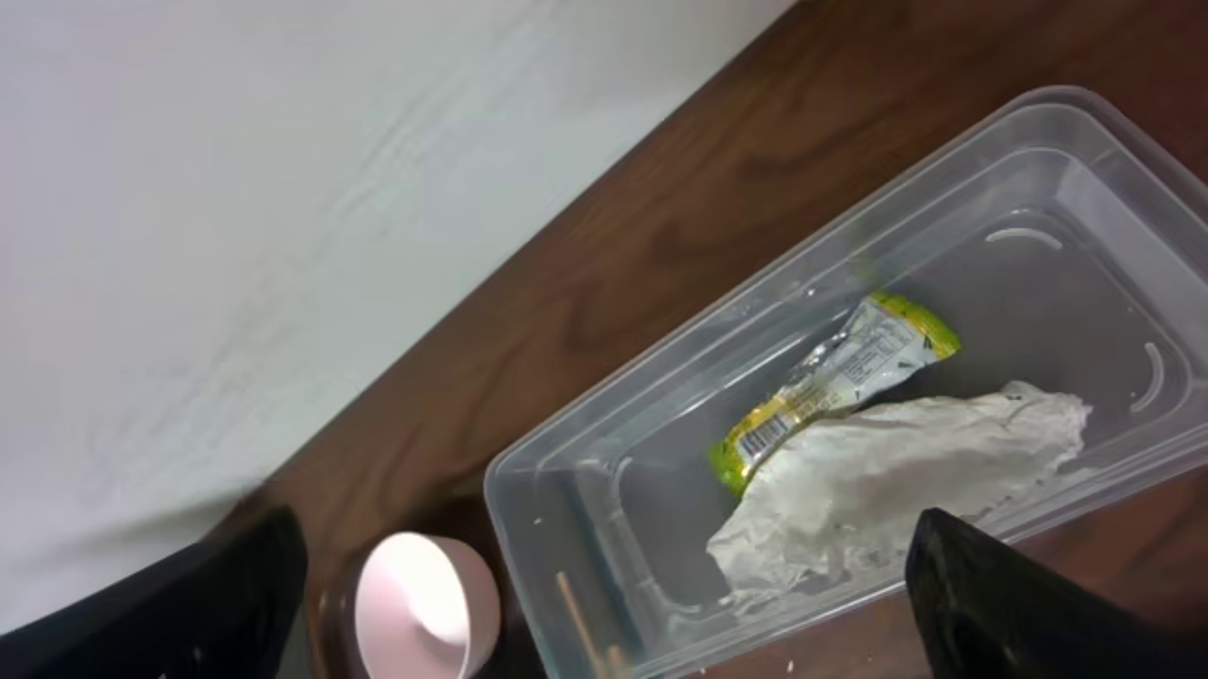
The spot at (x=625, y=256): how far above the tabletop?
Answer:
It's 0.000 metres up.
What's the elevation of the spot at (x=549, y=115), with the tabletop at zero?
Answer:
It's 0.076 metres up.
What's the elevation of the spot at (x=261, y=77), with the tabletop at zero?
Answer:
It's 0.220 metres up.
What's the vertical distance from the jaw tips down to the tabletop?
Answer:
I'd estimate 0.273 metres.
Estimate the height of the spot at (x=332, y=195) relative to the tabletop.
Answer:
It's 0.152 metres up.
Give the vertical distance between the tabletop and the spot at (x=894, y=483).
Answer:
It's 0.027 metres up.
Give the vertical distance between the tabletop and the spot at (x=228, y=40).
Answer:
Its height is 0.239 metres.
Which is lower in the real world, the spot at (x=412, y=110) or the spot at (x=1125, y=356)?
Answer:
The spot at (x=1125, y=356) is lower.
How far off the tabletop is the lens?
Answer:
The camera is at 0.355 metres.
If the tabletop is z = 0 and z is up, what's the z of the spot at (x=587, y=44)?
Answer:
Its height is 0.092 metres.
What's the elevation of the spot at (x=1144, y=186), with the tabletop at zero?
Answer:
It's 0.083 metres up.
